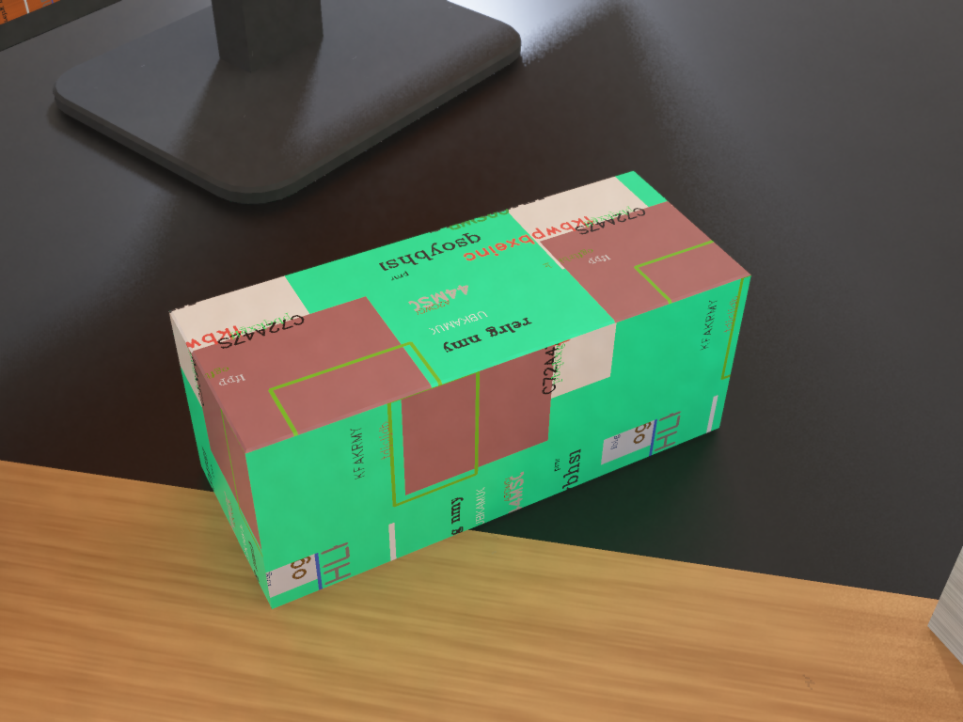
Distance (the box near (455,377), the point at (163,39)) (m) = 0.39
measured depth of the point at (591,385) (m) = 0.41
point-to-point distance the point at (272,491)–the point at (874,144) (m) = 0.40
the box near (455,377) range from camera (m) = 0.37
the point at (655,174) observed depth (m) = 0.59
